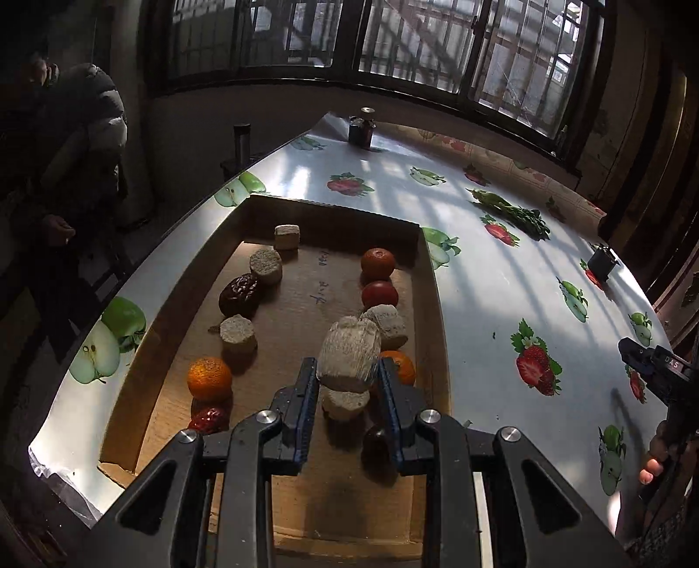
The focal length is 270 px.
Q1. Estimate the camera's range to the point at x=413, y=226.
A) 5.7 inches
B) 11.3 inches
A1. B

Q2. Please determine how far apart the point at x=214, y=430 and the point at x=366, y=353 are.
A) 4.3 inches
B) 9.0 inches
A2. A

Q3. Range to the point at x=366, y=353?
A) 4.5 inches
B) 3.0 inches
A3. A

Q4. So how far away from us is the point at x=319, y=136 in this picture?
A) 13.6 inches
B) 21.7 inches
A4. B

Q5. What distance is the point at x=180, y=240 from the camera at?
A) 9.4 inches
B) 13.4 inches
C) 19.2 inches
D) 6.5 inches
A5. A

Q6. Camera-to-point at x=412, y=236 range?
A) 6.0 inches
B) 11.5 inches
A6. B

